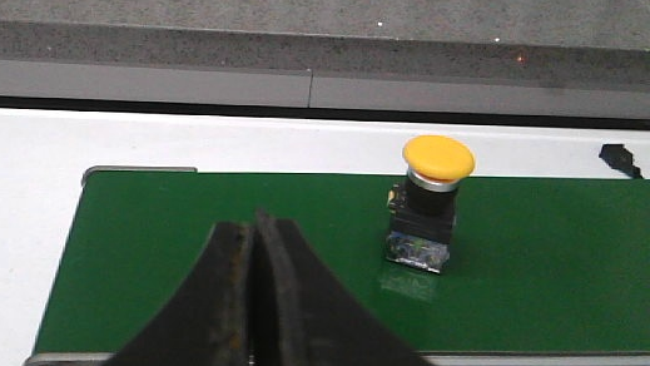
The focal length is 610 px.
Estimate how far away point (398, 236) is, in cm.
36.1
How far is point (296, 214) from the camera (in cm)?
40.7
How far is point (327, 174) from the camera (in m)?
0.445
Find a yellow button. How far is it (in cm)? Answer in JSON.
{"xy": [437, 157], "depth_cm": 33.8}
